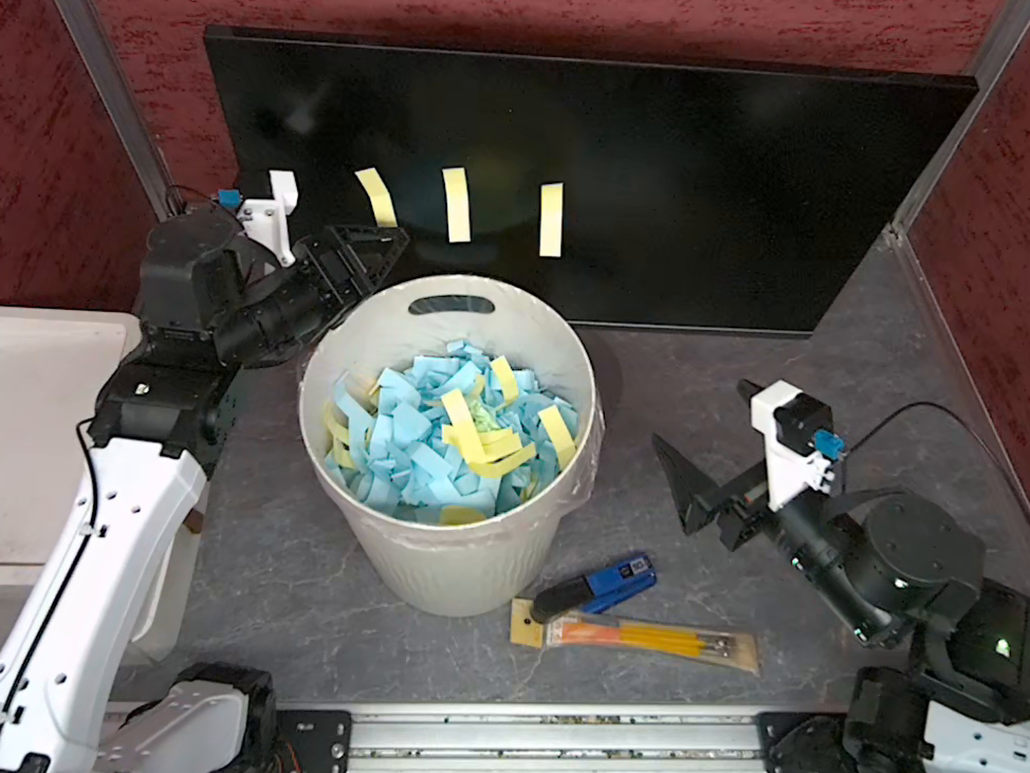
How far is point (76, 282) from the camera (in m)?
1.010
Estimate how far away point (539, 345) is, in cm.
75.2
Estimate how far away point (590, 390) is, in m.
0.677
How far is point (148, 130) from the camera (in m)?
1.143
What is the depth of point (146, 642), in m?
0.762
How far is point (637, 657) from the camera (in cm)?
81.6
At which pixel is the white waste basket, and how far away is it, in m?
(501, 565), 0.712 m
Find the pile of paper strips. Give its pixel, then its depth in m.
(457, 434), 0.717 m
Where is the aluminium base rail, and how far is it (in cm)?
(643, 754), 76.4 cm
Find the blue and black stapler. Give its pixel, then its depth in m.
(603, 589), 0.866 m
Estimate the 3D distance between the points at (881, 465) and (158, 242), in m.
0.870
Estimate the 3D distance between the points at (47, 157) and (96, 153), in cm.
11.7
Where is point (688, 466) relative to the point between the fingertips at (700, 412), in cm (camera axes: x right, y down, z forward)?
-2.4, 3.2, -5.9
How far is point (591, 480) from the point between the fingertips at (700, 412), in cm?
11.2
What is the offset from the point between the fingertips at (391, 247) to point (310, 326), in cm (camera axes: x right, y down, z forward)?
-5.5, 6.7, -7.6
